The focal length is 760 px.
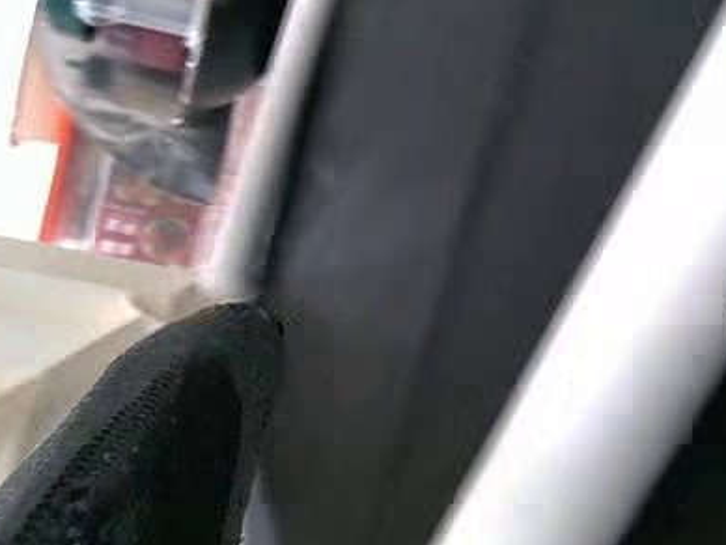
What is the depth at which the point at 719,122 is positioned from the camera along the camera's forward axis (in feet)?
0.328

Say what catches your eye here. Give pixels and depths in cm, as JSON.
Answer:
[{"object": "leg", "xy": [678, 217], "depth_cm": 10.4}]

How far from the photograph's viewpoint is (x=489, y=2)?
0.776 feet

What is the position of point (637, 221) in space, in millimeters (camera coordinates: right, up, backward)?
(41, 8, -110)

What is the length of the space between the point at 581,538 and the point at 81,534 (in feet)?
0.275

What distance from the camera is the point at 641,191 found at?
112mm

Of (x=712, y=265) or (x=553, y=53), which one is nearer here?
(x=712, y=265)

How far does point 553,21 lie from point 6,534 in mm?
178

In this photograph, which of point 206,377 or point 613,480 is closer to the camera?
point 206,377

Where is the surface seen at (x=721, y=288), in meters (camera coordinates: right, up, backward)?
(0.050, -0.002, -0.102)

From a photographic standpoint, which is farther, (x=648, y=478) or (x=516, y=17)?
(x=516, y=17)

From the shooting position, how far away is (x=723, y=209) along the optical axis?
10.0 cm

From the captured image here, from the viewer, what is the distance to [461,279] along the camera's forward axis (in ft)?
0.681

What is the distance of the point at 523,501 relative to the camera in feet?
0.412

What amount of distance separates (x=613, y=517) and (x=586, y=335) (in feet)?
0.096

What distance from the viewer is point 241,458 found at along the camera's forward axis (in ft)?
0.289

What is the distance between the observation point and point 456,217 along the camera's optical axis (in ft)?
0.723
